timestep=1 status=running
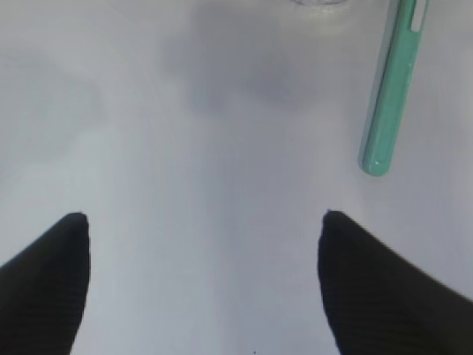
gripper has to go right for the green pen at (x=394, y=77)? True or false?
True
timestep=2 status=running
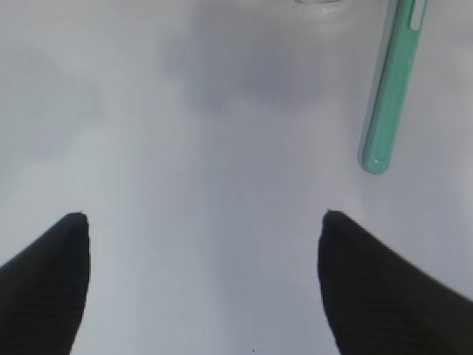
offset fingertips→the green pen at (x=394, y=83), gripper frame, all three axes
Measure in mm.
Right 118 mm; up 5 mm; forward 163 mm
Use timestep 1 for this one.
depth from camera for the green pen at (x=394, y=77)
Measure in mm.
270 mm
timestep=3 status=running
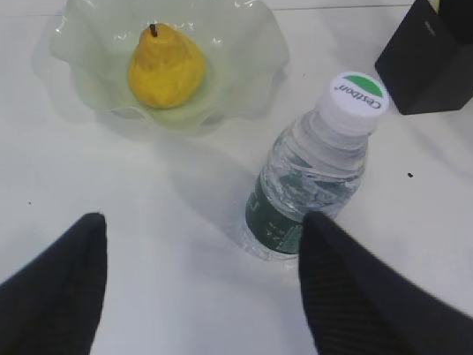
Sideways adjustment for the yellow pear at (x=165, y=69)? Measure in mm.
Left 31 mm
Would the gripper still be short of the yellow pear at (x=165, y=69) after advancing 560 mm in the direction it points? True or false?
False
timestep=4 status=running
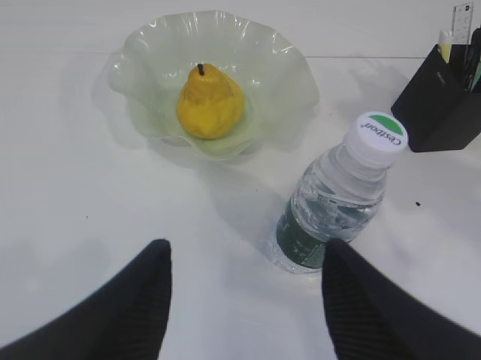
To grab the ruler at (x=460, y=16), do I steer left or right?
Right
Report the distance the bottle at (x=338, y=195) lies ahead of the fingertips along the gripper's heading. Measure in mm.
121 mm
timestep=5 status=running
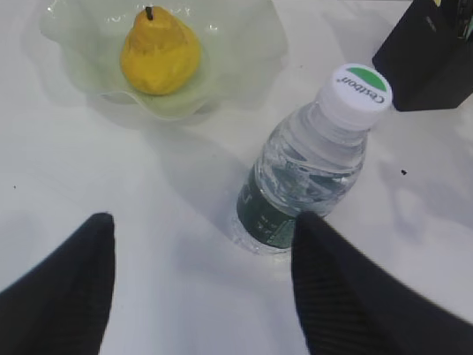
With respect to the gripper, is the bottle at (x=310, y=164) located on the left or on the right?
Right
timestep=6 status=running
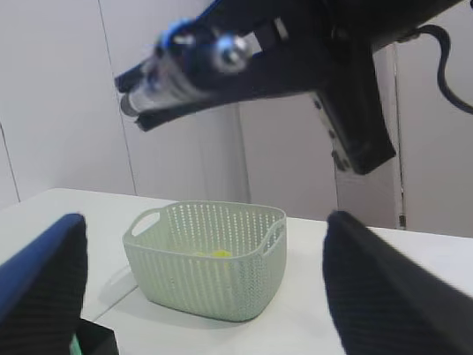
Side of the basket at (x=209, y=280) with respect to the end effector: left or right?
Right
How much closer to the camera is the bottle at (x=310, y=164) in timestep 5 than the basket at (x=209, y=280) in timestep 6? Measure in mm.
269 mm
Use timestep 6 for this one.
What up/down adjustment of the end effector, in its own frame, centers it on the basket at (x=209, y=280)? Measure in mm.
Down 274 mm
